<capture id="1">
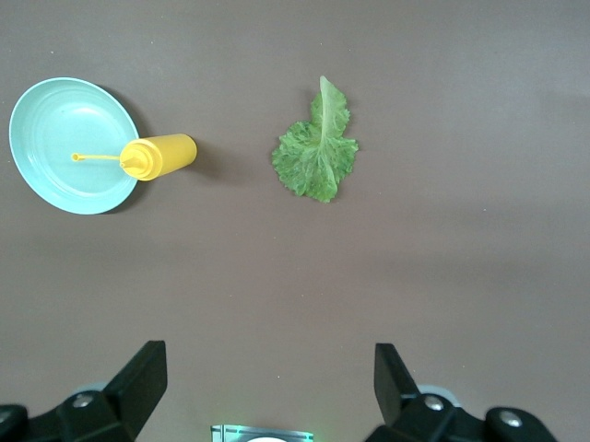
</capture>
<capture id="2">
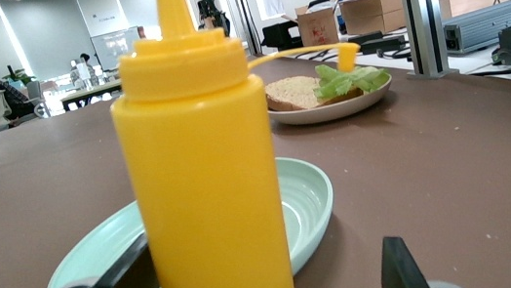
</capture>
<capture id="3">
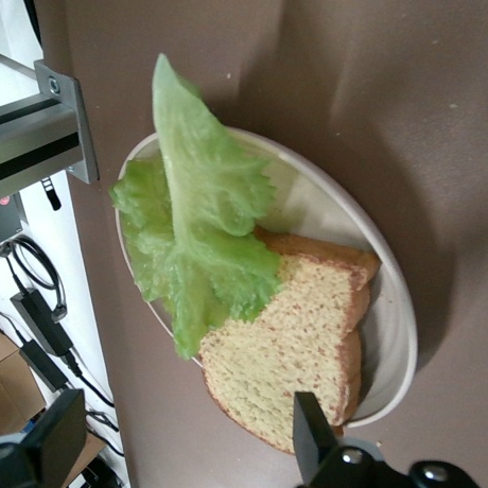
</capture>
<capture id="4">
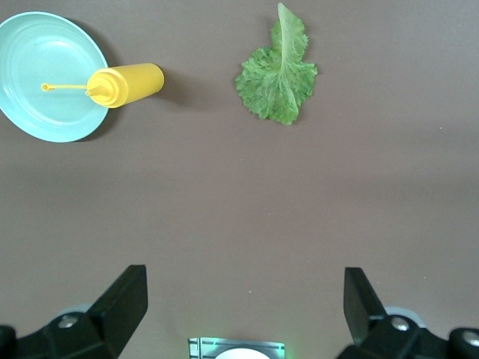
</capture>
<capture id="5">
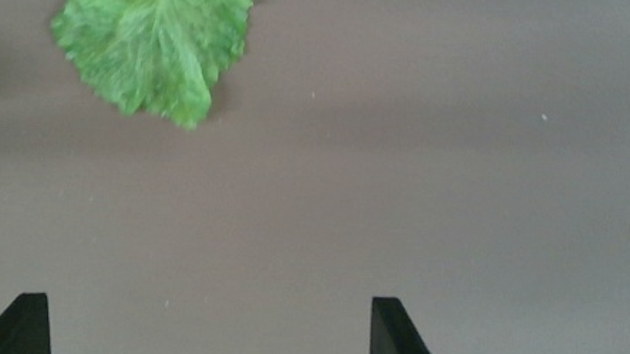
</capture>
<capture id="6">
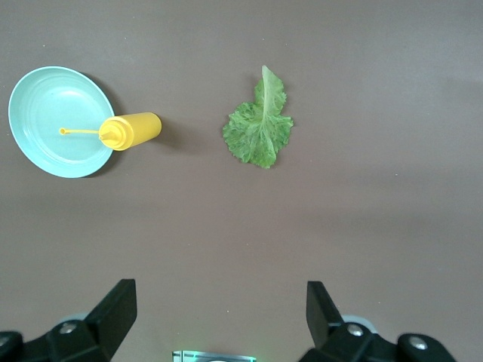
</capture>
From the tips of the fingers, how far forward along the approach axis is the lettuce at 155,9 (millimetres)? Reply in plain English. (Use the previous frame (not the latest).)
180 millimetres in the pointing direction.
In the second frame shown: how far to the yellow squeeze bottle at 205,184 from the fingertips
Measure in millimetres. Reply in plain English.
Distance is 80 millimetres.
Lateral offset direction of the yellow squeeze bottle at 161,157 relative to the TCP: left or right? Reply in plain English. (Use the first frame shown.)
Left, judging by the image.
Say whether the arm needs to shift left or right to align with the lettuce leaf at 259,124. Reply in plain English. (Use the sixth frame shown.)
Right, no doubt.
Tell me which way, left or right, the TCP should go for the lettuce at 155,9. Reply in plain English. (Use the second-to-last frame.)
Hmm, left.
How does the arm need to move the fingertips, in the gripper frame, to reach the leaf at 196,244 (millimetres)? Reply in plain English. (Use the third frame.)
1 millimetre right, 62 millimetres up and 38 millimetres forward to reach the leaf at 196,244.
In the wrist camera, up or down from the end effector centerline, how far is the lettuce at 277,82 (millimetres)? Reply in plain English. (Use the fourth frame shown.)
It's 126 millimetres up.
